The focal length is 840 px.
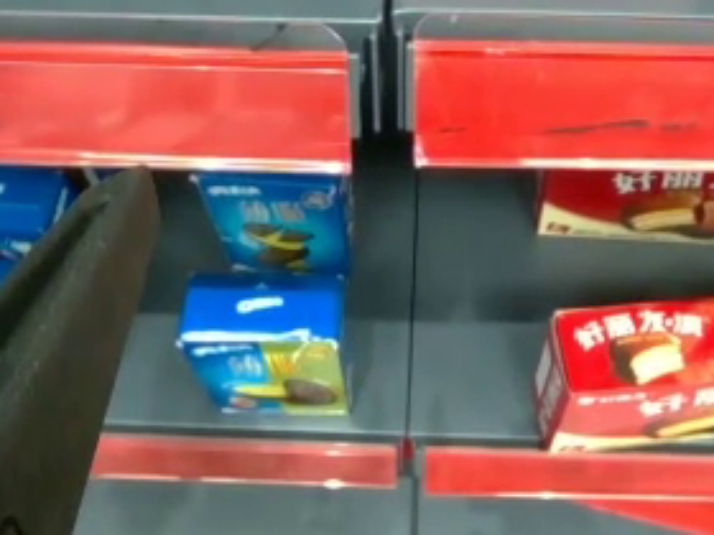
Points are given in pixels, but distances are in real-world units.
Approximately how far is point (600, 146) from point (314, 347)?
0.306 metres

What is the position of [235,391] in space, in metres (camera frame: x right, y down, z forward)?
(-0.083, 0.086, 0.596)

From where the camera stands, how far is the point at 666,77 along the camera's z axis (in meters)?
0.250

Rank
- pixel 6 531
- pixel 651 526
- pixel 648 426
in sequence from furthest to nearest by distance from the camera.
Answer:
pixel 651 526
pixel 648 426
pixel 6 531

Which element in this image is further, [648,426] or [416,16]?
[648,426]

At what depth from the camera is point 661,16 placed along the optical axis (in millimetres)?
245

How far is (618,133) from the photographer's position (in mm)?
260

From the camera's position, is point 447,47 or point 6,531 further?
point 447,47

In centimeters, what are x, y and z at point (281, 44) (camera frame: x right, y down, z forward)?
(-2.3, -7.0, 26.0)

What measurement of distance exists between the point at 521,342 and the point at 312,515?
0.376m

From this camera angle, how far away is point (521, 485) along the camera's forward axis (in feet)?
2.057

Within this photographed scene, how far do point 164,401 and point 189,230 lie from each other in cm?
14.3

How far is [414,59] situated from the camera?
0.837 ft

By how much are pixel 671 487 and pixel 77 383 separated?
1.965 feet

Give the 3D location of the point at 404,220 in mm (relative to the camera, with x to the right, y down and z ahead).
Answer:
(41, -40, 699)

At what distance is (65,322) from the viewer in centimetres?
9.6

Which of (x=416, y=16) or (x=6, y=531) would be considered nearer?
(x=6, y=531)

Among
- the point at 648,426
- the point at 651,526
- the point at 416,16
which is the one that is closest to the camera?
the point at 416,16

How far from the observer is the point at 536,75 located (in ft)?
0.830

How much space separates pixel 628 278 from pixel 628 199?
7.0 cm

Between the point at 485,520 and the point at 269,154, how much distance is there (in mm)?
678

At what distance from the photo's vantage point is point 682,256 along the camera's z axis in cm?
65.9

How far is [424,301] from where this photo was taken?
66.4 cm
